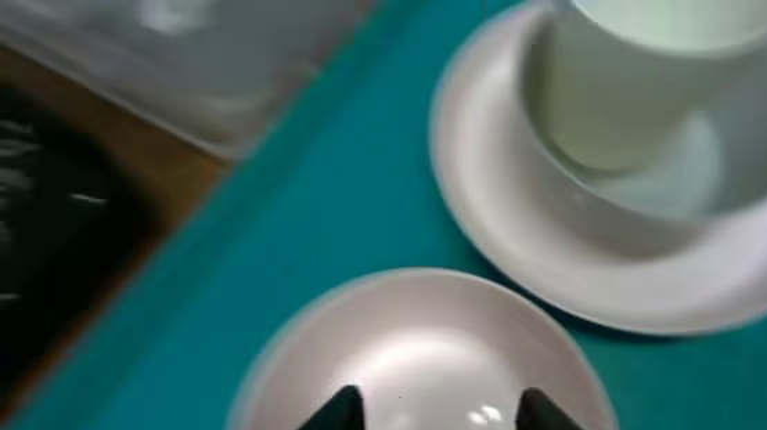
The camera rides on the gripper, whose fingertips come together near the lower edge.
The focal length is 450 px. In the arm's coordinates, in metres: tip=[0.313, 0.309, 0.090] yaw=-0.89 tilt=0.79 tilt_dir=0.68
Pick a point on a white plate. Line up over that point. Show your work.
White plate: at (694, 288)
Going straight down, the gripper lands at: (438, 414)
Offset right in the image ≈ 0.108 m
Offset up in the image ≈ 0.051 m
Image right, in the arm's axes = (cos(yaw), sin(yaw)) = (cos(-0.89), sin(-0.89)) = (0.629, -0.777)
Image up, in the arm's axes = (-sin(yaw), cos(yaw)) = (0.777, 0.629)
Move = offset right × image right + offset up × image up = 0.108 × (0.629, -0.777) + 0.051 × (0.777, 0.629) = (0.108, -0.052) m
Goal = tip + move = (0.313, 0.309) + (0.108, -0.052) = (0.421, 0.257) m
Length of the move = √(0.108² + (-0.052)²) = 0.120 m
Already lined up (within 0.02 m)? 0.120 ≥ 0.02, so no
